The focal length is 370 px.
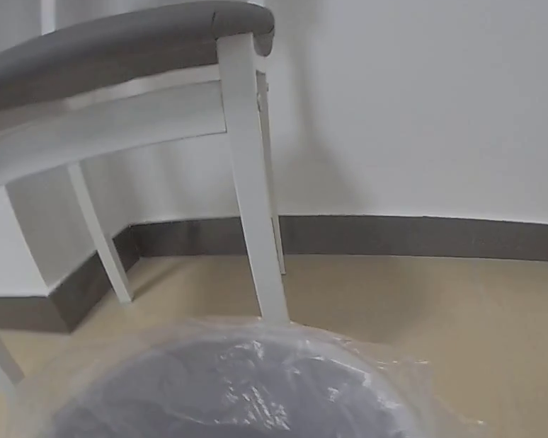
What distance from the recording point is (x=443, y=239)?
731 millimetres

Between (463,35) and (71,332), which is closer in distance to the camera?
(463,35)

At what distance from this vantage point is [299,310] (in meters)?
0.649

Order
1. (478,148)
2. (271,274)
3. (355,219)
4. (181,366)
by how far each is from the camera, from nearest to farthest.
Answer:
(181,366) < (271,274) < (478,148) < (355,219)

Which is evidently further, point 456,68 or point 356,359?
point 456,68

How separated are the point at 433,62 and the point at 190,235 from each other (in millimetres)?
624

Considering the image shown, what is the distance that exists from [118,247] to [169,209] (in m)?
0.150

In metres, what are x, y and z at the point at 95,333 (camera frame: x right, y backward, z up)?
(-0.359, -0.703, -0.199)

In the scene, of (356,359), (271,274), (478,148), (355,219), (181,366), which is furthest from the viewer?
(355,219)

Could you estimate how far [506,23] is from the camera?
21.78 inches

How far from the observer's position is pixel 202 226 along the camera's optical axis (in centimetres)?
87.5

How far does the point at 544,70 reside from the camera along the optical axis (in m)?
0.556

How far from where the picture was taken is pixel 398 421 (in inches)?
6.02

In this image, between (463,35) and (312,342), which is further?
(463,35)

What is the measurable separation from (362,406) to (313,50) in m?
0.647

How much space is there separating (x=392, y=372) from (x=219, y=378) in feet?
0.369

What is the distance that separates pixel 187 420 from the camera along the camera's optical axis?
21.9 centimetres

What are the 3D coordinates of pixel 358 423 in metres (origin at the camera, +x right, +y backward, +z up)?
(0.042, -0.175, -0.110)

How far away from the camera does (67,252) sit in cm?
74.6

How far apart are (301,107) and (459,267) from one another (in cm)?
45.1

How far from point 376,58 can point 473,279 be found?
46.0 cm

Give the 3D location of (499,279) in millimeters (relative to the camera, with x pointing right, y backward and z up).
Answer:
(445, -638, -103)

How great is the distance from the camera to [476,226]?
27.58 inches
